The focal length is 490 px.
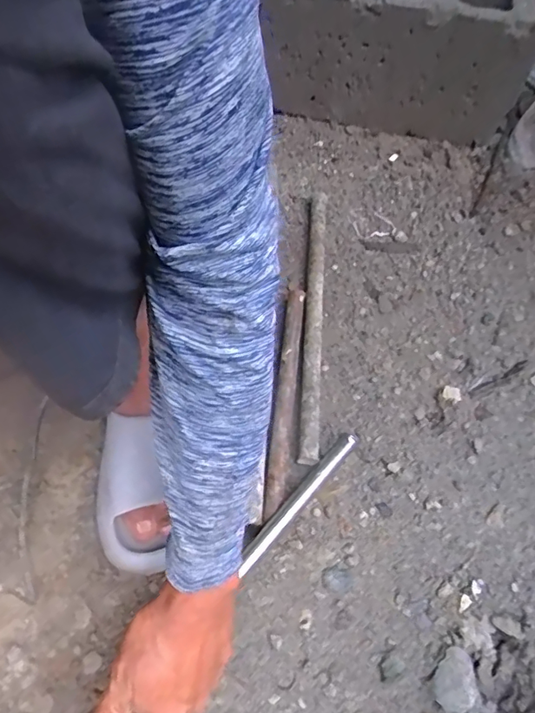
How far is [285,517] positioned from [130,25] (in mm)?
409

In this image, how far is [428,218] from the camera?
702 millimetres

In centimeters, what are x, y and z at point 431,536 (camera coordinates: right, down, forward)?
(16.9, 18.6, 50.3)

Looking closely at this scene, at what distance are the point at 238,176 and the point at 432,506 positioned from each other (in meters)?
0.413

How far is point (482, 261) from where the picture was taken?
25.90 inches

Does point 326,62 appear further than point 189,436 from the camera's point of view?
Yes

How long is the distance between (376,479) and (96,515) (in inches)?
11.56

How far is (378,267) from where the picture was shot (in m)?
0.658

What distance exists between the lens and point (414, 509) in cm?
51.7

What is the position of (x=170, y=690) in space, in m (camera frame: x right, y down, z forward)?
(-0.070, 0.243, 0.356)

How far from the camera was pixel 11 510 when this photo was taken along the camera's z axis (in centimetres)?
48.9

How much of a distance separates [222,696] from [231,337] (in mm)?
346

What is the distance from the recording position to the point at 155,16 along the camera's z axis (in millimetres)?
188

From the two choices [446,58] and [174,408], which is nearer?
[174,408]

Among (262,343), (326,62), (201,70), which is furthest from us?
(326,62)

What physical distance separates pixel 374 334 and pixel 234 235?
387 mm

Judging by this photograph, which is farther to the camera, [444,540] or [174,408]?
[444,540]

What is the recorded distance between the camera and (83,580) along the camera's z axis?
469mm

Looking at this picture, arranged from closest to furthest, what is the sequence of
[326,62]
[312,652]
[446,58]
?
1. [312,652]
2. [446,58]
3. [326,62]

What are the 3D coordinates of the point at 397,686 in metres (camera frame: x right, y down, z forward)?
(0.117, 0.298, 0.441)

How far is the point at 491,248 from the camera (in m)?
0.674

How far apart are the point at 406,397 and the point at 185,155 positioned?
43.3 cm

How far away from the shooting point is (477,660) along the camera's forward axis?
0.452 meters
